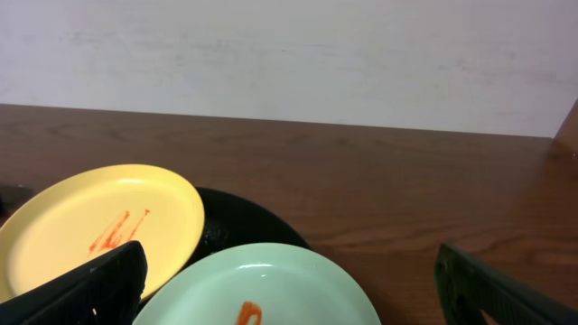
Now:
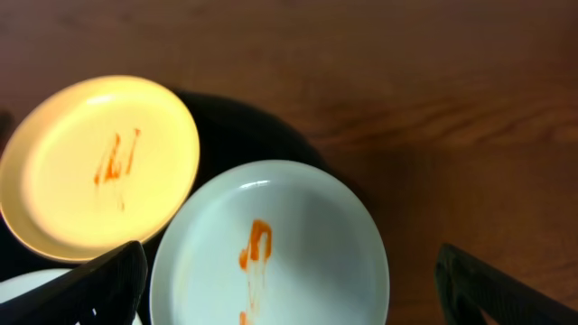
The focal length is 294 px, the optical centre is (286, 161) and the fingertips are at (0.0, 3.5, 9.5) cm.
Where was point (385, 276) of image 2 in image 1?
out of view
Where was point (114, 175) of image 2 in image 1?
[111, 246]
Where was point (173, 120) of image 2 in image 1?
[184, 206]
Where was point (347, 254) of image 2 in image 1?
out of view
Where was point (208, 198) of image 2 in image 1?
[202, 273]
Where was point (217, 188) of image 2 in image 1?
[213, 264]
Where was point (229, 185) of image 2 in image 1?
[226, 264]
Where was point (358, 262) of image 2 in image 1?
out of view
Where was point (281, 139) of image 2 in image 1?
[280, 232]
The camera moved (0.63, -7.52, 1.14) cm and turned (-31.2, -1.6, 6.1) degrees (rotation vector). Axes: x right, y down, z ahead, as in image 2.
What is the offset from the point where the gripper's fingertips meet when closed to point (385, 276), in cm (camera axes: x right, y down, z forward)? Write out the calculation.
In image 1: out of view, so can't triangulate
Estimated depth: about 21.9 cm
Right of the camera = (x - centre x) * depth / focal length = (385 - 286) * 21.9 / 294 = 7.4 cm
Down from the camera = (y - centre y) * depth / focal length = (276 - 161) * 21.9 / 294 = 8.6 cm
Offset = (right, down, depth) - fingertips = (7.4, 8.6, 21.9) - (0.0, 3.5, 9.5) = (7.4, 5.1, 12.4) cm
Between the fingers? no
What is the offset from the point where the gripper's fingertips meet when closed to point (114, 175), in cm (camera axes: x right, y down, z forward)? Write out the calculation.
In image 1: (111, 246)
Lens distortion: small
Corrected for the turn = (111, 246) rotated by (31.2, 1.6, -6.1) degrees = (127, 99)
Shift in y = 99 - 175 = -76 px
Pixels from centre = 99 - 161 = -62 px
Depth = (focal length * move down - pixels from centre * move ahead) / shift = (294 * (-7.52) - (-62) * 1.14) / (-76) = (-2210.88 - (-70.68)) / (-76) = -2140.2 / (-76) = 28.2 cm
Right of the camera: about -16.7 cm
Down from the camera: about 1.4 cm
Offset = (right, down, depth) - fingertips = (-16.7, 1.4, 28.2) - (0.0, 3.5, 9.5) = (-16.7, -2.1, 18.7) cm
Between the fingers? no
